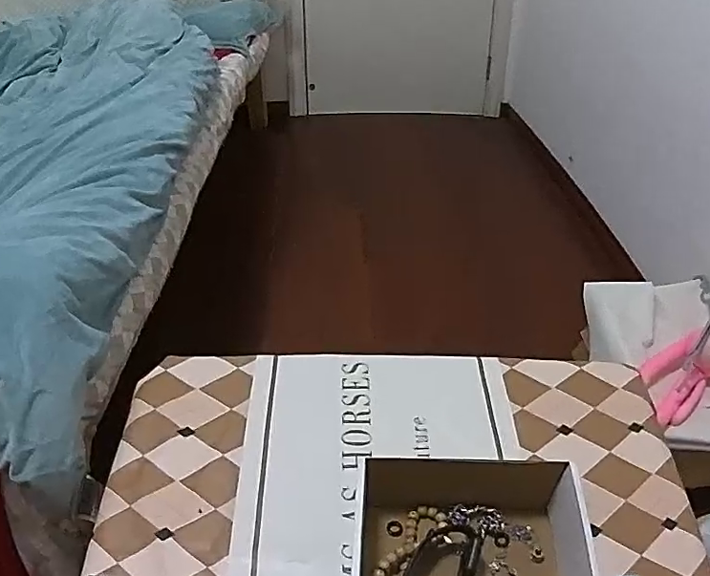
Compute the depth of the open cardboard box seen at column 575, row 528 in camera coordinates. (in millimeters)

406

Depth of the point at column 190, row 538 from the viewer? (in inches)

18.0

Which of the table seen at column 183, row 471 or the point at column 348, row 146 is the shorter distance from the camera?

table seen at column 183, row 471

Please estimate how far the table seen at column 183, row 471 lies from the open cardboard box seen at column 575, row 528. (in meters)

0.355

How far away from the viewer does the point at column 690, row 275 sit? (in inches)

47.6

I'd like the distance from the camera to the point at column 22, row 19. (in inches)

64.0

